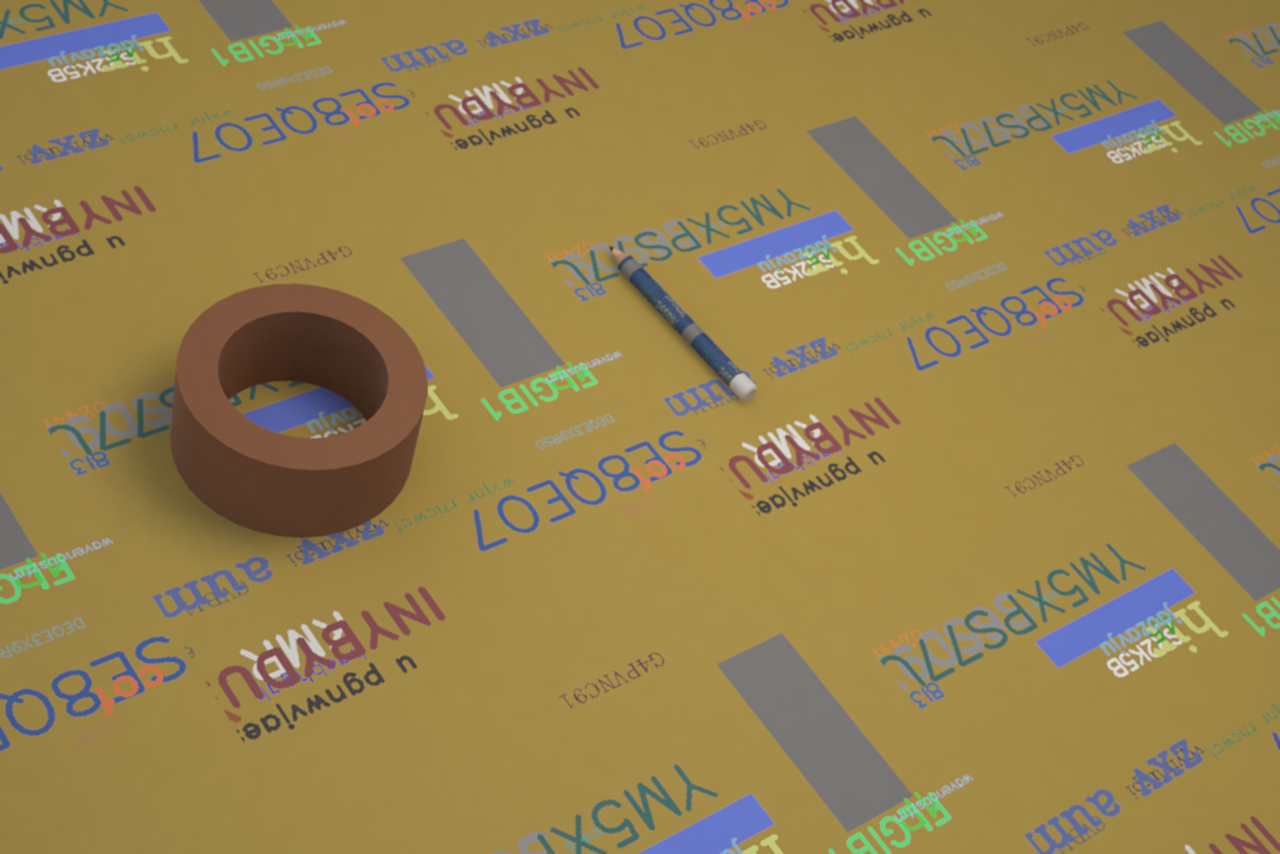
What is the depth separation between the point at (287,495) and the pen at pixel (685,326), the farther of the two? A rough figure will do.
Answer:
6 inches.
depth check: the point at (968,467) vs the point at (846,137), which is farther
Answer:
The point at (846,137).
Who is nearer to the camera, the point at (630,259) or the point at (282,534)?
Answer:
The point at (282,534).
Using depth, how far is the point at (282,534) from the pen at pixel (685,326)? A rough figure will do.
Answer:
10 inches.
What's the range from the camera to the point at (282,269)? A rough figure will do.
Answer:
39 inches.
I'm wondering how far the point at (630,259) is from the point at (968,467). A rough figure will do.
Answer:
8 inches.
